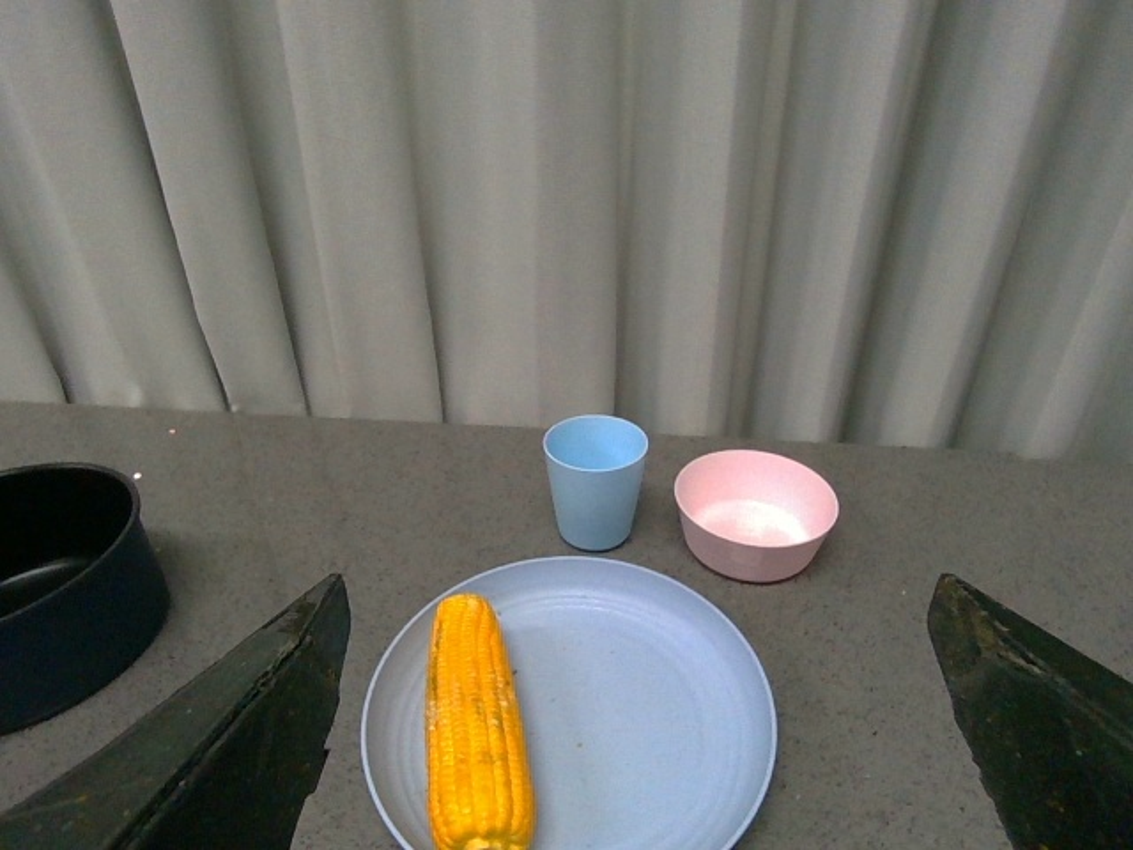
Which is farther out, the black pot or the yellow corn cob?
The black pot

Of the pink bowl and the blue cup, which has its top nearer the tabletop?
The pink bowl

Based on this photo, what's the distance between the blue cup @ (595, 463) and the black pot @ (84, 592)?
~13.7 inches

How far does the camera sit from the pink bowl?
~22.5 inches

